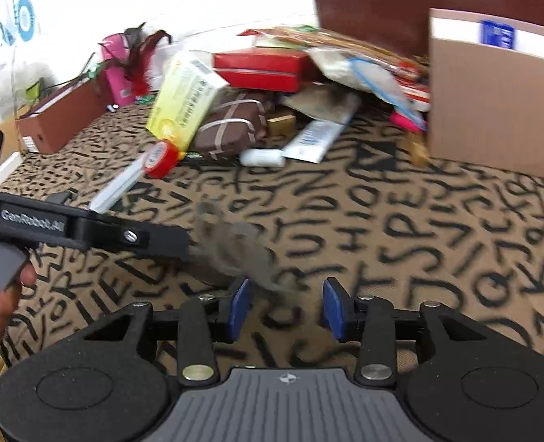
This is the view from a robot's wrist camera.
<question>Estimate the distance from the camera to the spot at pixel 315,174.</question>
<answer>10.7 inches.</answer>
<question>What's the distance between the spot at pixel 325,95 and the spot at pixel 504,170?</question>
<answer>8.0 inches.</answer>
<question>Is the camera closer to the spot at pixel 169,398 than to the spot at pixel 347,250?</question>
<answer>Yes.</answer>
